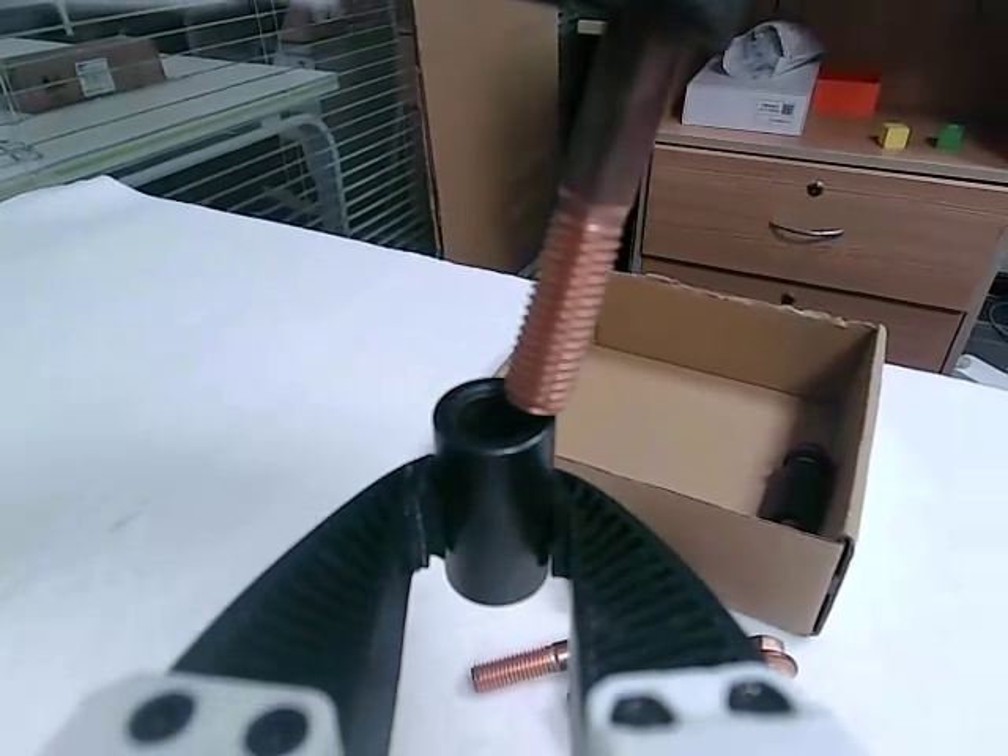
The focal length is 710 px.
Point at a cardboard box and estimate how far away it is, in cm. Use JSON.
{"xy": [692, 520], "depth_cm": 26.5}
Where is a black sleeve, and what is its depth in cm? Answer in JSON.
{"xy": [490, 473], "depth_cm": 11.3}
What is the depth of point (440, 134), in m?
1.097
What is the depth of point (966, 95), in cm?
114.9
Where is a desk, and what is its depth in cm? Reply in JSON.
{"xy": [189, 348], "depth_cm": 42.1}
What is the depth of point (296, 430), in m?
0.361
